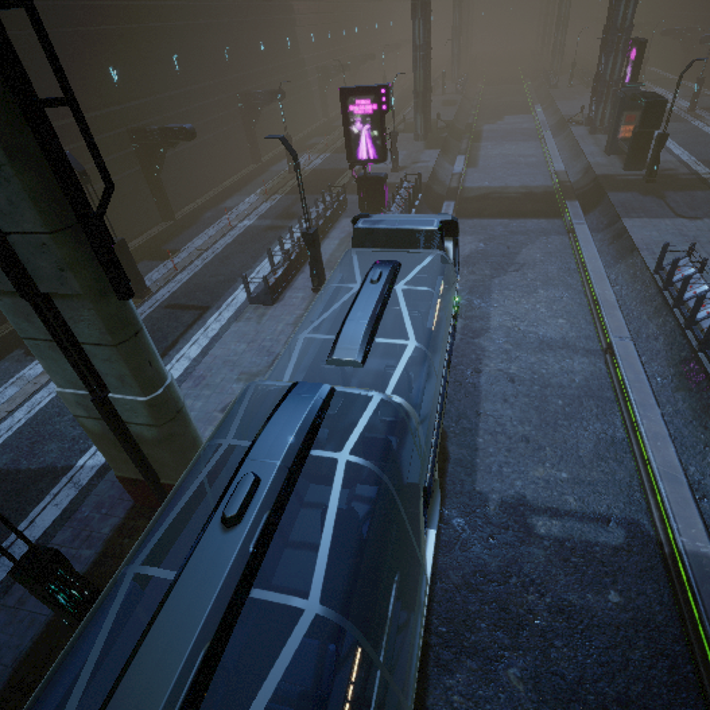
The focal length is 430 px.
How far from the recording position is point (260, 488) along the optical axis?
398cm

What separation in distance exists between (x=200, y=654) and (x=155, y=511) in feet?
26.2

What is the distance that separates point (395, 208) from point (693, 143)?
22714mm

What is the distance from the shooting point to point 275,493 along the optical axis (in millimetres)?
3987

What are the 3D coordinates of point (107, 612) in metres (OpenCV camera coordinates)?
(-2.23, 2.32, 4.01)

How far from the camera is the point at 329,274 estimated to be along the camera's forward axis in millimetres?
18449

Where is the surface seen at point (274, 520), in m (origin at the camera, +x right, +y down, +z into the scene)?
(-0.71, 1.48, 3.90)

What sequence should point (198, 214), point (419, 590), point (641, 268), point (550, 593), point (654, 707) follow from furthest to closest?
point (198, 214)
point (641, 268)
point (550, 593)
point (654, 707)
point (419, 590)

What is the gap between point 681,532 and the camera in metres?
8.48

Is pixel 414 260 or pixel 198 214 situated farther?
pixel 198 214

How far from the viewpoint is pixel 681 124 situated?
106 feet

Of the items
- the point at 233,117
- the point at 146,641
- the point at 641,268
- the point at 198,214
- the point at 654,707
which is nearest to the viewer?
the point at 146,641

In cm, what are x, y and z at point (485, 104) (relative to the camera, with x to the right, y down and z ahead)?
(1620, -3086, 5239)

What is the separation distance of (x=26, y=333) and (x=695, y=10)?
69222 millimetres

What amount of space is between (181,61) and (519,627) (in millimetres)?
32497

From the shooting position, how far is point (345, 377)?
8074mm

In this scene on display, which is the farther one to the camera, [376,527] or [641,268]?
[641,268]

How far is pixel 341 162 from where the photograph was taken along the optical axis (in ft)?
108

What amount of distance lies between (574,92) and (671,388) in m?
49.1

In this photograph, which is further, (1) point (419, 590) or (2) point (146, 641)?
(1) point (419, 590)

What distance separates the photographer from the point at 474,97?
52618mm

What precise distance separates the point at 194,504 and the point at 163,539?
102 centimetres

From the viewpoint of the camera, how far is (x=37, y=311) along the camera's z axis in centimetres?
659
